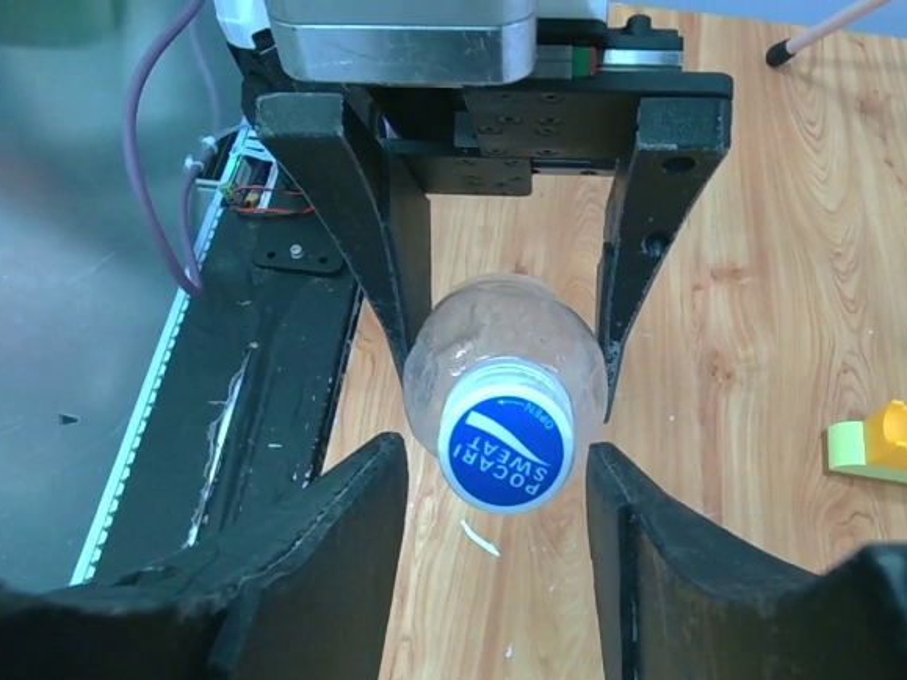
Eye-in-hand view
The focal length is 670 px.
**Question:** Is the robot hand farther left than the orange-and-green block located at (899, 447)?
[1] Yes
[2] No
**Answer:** 1

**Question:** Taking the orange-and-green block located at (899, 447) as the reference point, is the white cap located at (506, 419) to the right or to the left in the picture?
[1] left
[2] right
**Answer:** 1

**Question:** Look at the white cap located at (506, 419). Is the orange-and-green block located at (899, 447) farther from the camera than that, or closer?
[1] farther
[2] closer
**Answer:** 1

